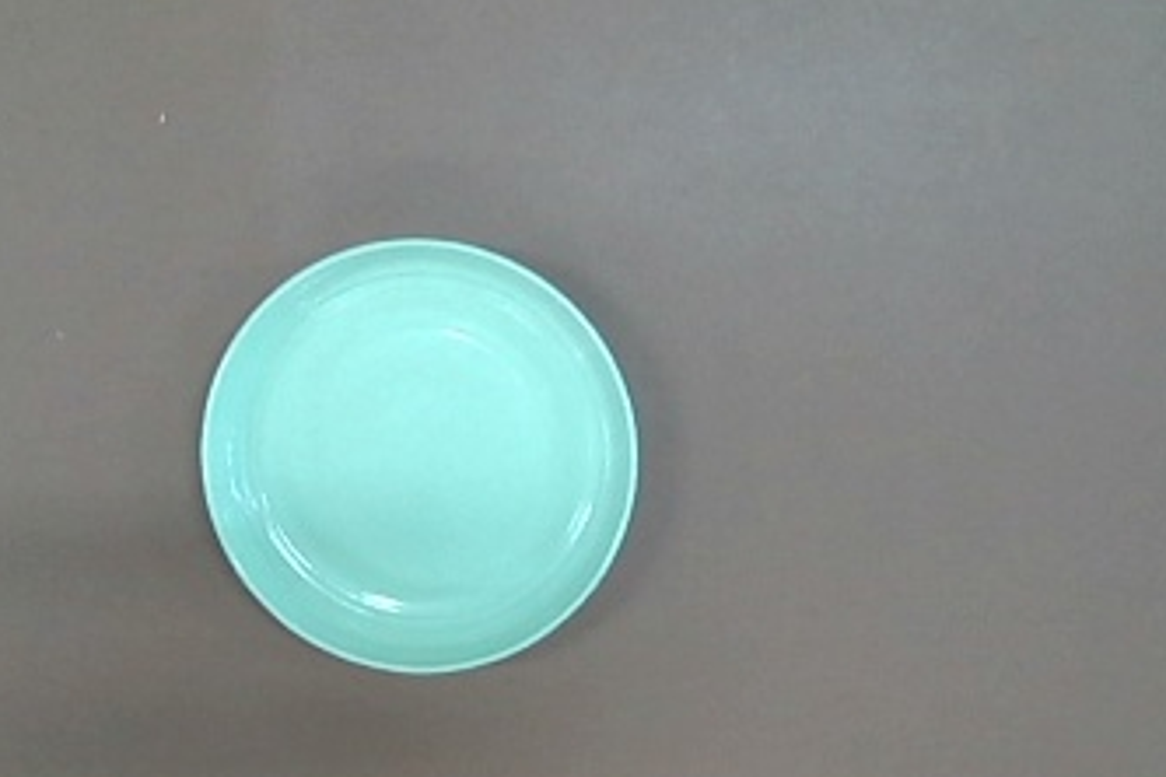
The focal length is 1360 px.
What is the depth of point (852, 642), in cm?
65.3
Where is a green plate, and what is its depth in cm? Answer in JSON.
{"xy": [418, 418], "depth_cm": 63.5}
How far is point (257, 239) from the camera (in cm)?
62.5
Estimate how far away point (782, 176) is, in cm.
61.4
